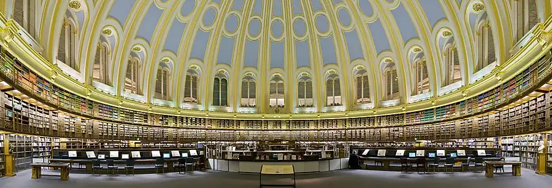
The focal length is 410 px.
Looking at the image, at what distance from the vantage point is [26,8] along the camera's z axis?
15.7 meters

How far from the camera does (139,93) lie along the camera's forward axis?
27500 millimetres

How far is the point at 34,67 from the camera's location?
52.3ft

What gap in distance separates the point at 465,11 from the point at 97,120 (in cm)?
2013

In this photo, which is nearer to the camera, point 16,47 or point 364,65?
point 16,47

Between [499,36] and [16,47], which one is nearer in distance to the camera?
[16,47]

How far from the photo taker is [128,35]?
24516mm

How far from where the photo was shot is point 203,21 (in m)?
27.9

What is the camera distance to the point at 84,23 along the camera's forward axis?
2067 centimetres

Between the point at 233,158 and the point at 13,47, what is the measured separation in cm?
844

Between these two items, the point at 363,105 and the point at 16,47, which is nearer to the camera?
the point at 16,47

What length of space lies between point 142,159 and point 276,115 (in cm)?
1793

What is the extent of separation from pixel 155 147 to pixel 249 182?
9.91 meters

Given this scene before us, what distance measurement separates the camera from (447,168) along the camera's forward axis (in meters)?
15.3

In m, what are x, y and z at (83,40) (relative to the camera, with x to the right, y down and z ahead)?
(-9.72, -2.70, 20.77)

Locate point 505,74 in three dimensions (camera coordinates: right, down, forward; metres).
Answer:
(9.55, -0.81, 17.17)

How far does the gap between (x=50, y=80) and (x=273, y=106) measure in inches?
722

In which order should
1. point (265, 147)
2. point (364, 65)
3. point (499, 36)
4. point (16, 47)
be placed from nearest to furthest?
point (16, 47) → point (499, 36) → point (265, 147) → point (364, 65)

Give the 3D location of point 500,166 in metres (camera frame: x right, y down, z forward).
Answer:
(7.69, 2.47, 14.10)

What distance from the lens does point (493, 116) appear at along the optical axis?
741 inches

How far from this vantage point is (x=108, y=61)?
24344 mm

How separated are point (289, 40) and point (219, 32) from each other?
5.25m

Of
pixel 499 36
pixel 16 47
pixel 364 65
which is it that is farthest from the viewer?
pixel 364 65
